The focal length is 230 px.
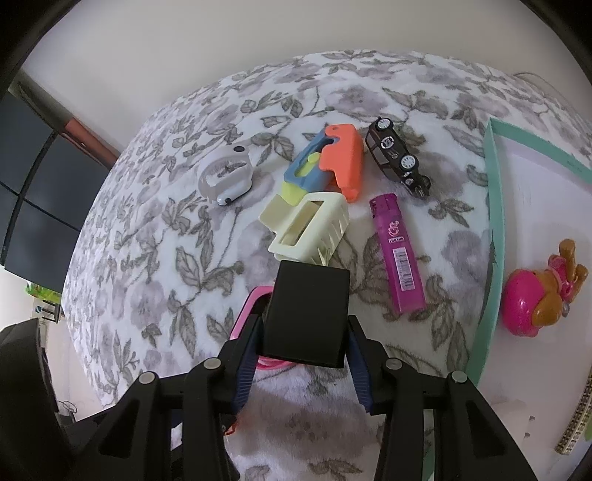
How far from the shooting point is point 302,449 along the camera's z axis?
11.6 cm

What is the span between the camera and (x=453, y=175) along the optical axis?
5.56 inches

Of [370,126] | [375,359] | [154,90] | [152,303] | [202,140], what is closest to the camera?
[375,359]

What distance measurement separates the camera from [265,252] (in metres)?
0.18

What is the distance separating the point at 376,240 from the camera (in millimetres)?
149

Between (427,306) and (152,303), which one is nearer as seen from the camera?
(427,306)

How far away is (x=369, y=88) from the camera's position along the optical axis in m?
0.20

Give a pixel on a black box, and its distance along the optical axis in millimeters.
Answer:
[309,318], 106 millimeters

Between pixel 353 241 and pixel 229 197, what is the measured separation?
123mm

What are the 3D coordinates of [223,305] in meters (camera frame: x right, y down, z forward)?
(-0.061, 0.036, 0.173)

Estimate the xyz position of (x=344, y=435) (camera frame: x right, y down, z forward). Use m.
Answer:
(0.028, 0.111, 0.112)

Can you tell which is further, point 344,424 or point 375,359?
point 344,424

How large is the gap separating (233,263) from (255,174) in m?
0.09

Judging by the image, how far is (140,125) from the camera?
0.68 m

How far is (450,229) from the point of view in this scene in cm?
13.2

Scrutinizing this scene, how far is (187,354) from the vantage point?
17.0cm

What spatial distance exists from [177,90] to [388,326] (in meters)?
0.79

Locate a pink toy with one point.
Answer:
(533, 303)

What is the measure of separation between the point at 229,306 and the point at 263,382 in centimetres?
6.5
